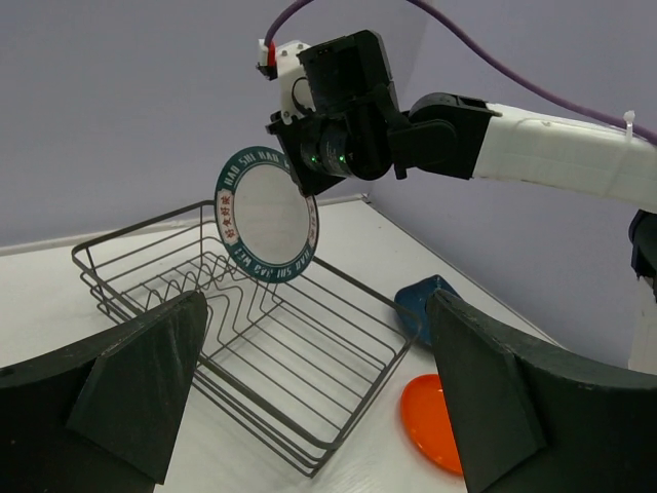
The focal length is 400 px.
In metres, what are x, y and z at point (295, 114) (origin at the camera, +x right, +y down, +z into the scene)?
(-0.037, -0.140, 0.406)

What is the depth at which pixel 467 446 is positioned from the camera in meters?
0.109

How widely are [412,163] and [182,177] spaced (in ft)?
1.798

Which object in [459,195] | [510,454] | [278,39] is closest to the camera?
[510,454]

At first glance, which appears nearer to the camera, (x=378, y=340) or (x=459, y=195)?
(x=378, y=340)

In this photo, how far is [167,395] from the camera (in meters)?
0.117

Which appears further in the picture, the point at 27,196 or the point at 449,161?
the point at 27,196

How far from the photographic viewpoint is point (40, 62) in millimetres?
526

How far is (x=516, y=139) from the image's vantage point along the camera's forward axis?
315mm

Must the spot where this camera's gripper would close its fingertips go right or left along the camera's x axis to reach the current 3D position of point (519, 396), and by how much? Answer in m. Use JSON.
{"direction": "right", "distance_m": 0.042}

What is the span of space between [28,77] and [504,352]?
674 millimetres

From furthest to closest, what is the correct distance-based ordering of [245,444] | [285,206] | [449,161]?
[285,206] > [245,444] > [449,161]

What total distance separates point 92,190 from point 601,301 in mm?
938

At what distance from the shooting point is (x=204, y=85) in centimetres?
68.1

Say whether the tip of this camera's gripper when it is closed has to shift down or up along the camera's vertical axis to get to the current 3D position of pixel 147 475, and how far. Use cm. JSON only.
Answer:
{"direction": "down", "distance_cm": 4.2}

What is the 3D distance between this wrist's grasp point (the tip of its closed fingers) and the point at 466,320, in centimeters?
5.9

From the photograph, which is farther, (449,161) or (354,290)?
(354,290)

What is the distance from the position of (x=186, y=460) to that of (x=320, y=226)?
57.7 centimetres

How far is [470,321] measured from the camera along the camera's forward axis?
10.7 cm

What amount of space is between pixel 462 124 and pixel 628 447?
0.302 meters

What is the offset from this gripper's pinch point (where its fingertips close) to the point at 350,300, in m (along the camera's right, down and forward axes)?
(0.040, 0.070, 0.571)

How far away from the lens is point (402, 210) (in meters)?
1.076

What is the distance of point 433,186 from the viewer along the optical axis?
99.0 cm

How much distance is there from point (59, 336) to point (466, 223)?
81.2 cm

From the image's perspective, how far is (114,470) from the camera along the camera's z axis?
0.089 m

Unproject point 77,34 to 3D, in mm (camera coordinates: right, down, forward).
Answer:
(-341, -293, 533)

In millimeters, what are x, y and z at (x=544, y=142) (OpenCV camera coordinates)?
(167, -86, 312)
